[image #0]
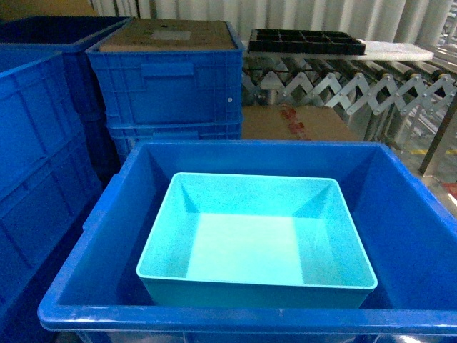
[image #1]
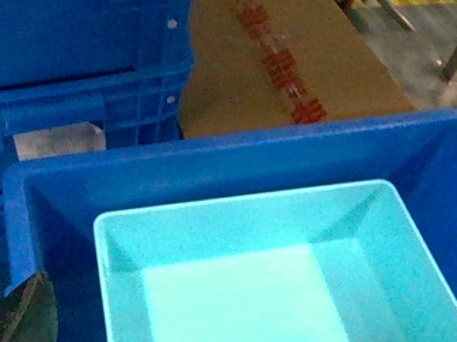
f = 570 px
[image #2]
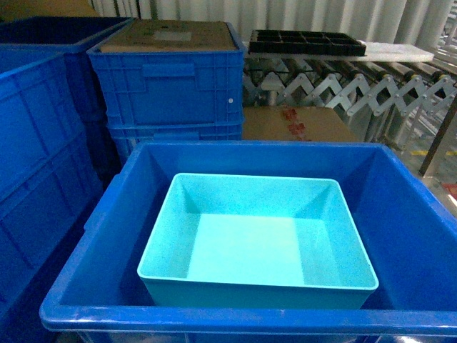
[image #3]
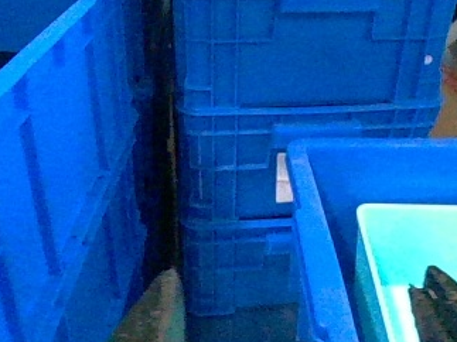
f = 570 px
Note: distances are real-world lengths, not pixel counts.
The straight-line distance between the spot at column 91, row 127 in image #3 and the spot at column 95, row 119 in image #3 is 1.4 centimeters.
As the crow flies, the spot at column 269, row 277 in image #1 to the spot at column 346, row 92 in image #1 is 37.2 centimeters.
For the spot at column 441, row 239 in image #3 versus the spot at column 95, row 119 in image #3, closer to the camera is the spot at column 95, row 119 in image #3.
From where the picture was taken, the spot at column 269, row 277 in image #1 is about 63.6 centimeters away.
